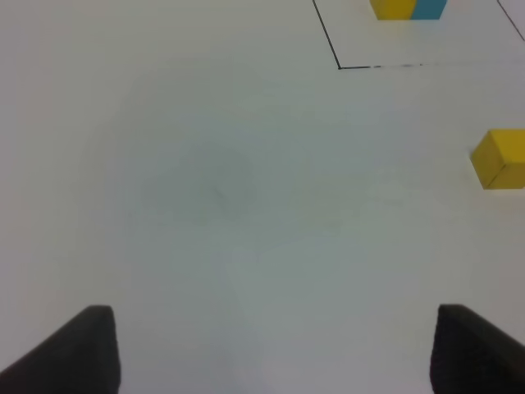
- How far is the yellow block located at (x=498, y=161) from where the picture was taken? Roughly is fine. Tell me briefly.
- The yellow block located at (x=498, y=161) sits about 43 cm away.
